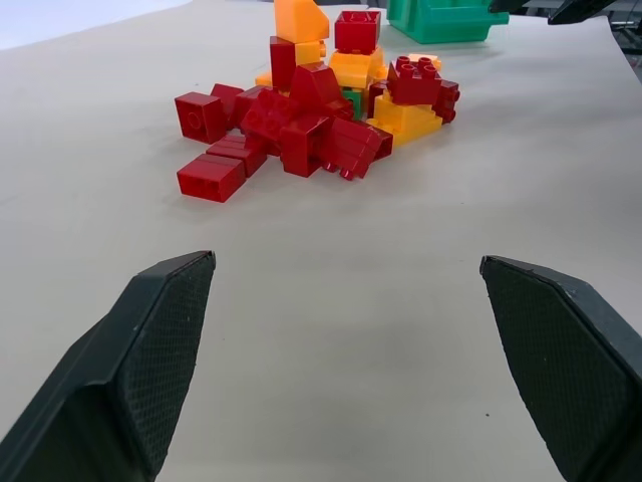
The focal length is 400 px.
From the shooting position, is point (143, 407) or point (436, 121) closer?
point (143, 407)

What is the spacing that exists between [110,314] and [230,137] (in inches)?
9.01

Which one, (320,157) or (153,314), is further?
(320,157)

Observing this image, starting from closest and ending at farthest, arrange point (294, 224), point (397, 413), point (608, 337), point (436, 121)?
1. point (608, 337)
2. point (397, 413)
3. point (294, 224)
4. point (436, 121)

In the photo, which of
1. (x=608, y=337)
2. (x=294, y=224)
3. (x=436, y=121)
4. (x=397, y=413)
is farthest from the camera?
(x=436, y=121)

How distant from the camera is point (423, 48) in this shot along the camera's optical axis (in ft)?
1.662

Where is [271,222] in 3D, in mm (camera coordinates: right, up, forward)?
(-27, 11, 219)

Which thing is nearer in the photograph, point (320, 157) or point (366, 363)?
point (366, 363)

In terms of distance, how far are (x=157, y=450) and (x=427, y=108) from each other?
0.283 metres

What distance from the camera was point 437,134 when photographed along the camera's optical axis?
30.6cm

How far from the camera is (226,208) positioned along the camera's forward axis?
0.231m

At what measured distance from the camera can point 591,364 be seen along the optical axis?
63 mm

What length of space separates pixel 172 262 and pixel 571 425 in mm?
84

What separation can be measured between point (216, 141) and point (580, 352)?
10.94 inches

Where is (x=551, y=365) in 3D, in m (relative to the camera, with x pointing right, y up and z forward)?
(0.043, -0.023, 0.073)

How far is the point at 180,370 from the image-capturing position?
0.077 meters

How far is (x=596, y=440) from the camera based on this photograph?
0.062m

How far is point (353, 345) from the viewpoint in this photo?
0.153m

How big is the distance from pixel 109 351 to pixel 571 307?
77 mm

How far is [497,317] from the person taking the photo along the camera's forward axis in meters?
0.097

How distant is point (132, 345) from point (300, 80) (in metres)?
0.233

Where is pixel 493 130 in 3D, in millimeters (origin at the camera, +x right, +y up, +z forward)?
(135, 88, 307)

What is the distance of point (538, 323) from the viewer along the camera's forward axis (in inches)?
3.05
